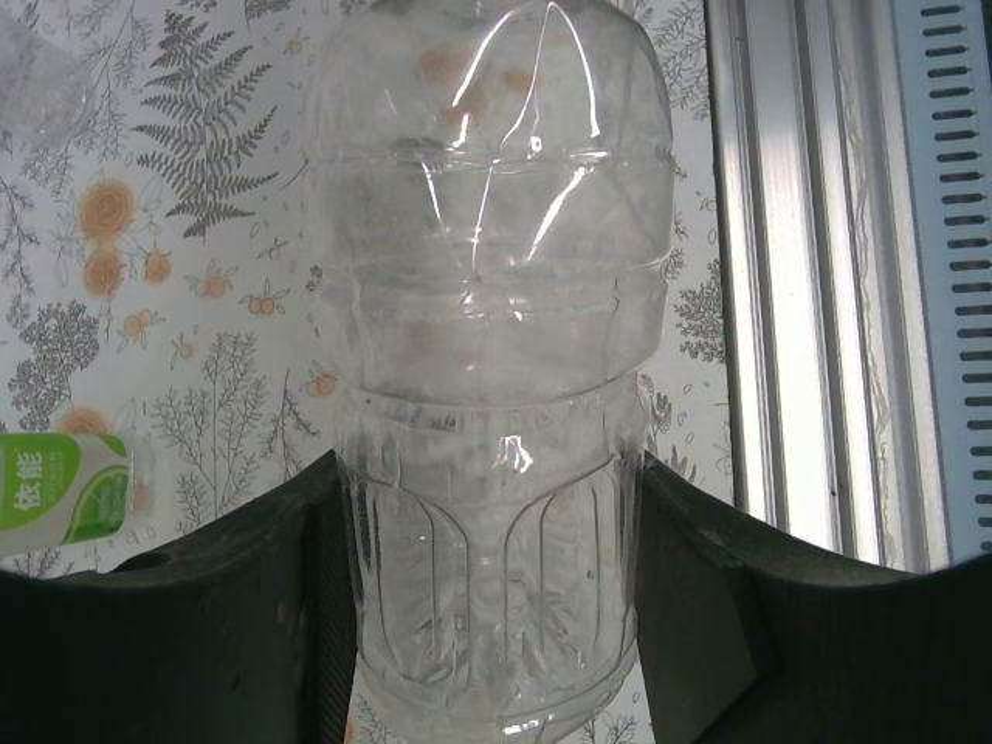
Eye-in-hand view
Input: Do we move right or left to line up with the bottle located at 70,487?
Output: left
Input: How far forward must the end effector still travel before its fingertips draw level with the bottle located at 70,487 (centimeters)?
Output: 6.3 cm
